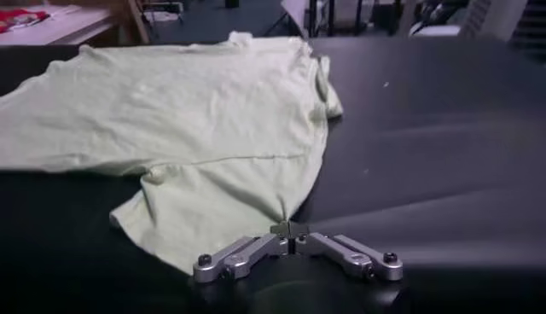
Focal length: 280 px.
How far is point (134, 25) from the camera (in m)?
1.145
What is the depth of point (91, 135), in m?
0.378
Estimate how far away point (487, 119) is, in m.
0.370
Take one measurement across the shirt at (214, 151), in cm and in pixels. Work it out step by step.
Actual size ≈ 36.3 cm
Edge pixels: (24, 169), (326, 142)
Size in pixels = √((326 - 24)² + (169 - 142)²) = 303 px
